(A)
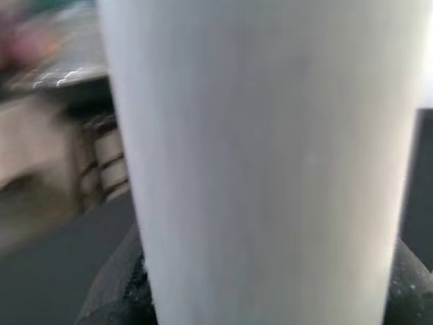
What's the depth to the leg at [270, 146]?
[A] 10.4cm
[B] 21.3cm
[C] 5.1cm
C
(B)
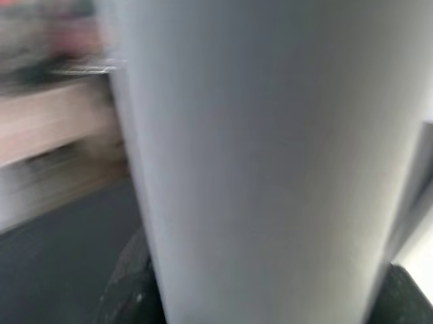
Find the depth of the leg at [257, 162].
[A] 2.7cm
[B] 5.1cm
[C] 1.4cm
B
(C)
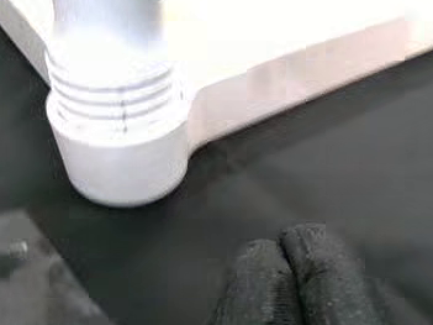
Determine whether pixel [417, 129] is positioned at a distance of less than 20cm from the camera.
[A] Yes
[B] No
B
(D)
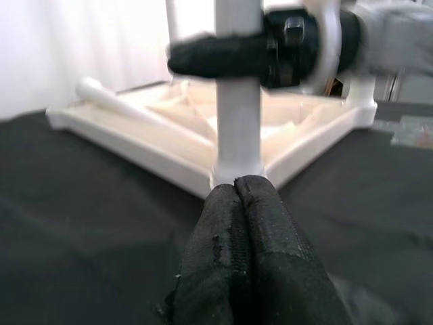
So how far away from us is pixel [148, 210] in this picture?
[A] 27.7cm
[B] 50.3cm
A
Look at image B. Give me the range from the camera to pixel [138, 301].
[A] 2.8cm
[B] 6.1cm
B
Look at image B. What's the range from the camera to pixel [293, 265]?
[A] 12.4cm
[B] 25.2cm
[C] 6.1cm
C
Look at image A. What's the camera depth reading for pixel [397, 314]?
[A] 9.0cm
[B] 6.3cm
B
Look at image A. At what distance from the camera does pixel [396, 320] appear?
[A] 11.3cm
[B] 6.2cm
B
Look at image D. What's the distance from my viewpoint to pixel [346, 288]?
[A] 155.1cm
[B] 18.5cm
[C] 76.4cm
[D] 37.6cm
B
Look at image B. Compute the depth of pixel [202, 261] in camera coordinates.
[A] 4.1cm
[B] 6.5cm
B
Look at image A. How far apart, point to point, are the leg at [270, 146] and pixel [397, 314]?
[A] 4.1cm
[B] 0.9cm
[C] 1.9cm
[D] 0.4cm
A
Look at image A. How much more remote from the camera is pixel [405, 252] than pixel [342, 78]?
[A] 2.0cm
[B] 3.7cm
A
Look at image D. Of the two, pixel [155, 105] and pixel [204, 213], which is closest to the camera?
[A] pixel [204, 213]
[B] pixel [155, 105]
A
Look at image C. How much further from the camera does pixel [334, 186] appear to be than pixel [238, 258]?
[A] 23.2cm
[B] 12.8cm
B
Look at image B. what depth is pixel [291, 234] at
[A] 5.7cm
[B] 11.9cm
A
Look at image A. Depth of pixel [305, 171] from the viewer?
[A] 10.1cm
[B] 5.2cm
B
